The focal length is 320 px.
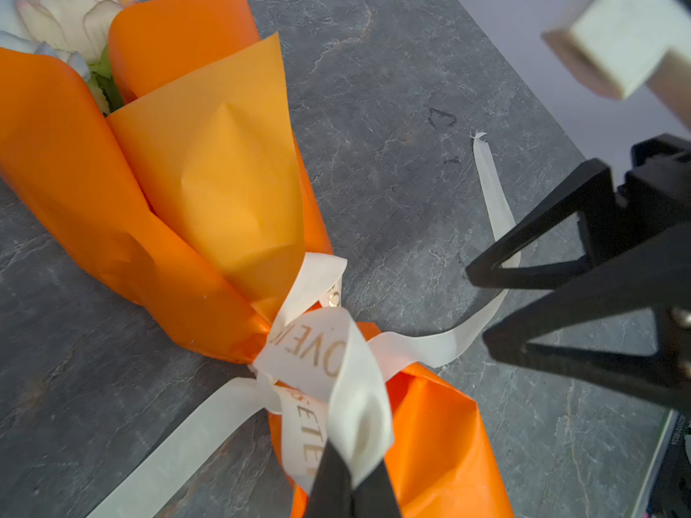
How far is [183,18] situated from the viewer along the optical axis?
21.7 centimetres

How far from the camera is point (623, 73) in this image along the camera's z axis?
9.5 cm

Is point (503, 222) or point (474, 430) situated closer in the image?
point (474, 430)

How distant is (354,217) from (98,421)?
0.772 feet

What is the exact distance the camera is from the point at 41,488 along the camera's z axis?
0.575 feet

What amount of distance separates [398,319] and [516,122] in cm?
37.0

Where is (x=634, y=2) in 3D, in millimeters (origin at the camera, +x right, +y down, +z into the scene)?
(80, -66, 89)

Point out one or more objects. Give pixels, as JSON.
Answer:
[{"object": "cream ribbon", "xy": [316, 353]}]

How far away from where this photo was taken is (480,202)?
384 millimetres

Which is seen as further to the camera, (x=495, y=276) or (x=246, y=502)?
(x=246, y=502)

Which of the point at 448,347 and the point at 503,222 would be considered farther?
the point at 503,222

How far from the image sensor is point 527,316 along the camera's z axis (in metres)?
0.129

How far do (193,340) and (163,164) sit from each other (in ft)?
0.317

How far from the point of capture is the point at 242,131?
0.543ft

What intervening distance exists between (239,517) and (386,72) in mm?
446

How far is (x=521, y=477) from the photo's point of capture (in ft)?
0.899

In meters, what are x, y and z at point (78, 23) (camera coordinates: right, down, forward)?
(-0.187, -0.154, 0.225)

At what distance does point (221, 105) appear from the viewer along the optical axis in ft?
0.539
